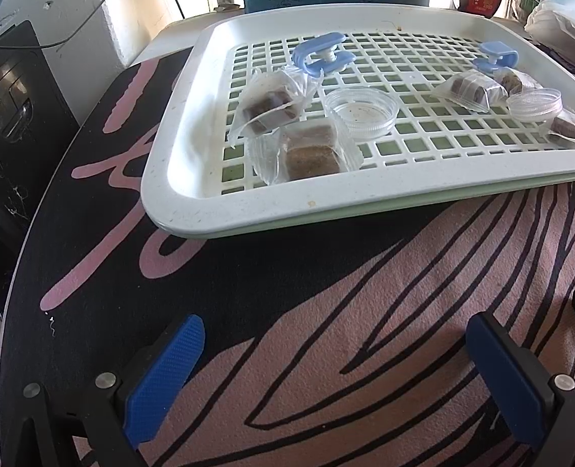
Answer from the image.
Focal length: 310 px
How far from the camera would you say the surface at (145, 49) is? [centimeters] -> 34.2
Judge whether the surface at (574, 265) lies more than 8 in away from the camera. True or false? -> false
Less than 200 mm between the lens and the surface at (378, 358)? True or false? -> true
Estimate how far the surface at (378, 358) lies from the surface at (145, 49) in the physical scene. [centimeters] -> 44.5
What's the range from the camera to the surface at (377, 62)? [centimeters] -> 21.2
